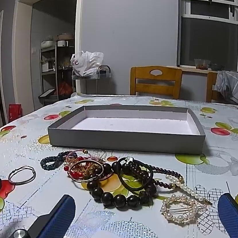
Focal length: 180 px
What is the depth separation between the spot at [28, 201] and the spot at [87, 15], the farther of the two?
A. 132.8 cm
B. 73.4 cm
A. 132.8 cm
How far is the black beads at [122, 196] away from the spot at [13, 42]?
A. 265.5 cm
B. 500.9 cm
A. 265.5 cm
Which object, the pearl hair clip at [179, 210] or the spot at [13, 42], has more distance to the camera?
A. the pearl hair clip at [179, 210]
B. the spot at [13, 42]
B. the spot at [13, 42]
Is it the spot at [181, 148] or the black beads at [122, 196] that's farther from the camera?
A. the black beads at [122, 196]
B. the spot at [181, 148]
B. the spot at [181, 148]
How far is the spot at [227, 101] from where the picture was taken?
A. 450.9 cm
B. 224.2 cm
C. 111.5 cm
C. 111.5 cm
